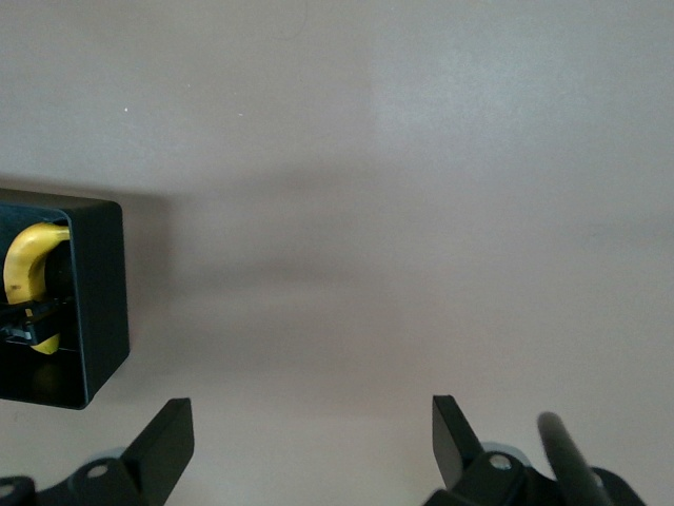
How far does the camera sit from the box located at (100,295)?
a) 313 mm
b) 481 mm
b)
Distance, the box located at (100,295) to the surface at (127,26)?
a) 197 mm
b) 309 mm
b)
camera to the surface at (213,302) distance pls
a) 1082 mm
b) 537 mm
b)
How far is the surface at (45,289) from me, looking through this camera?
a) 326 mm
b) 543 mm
b)
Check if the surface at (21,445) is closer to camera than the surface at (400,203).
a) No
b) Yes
a)
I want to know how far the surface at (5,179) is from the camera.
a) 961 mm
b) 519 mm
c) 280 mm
b)
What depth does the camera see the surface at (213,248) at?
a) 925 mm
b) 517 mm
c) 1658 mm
b)
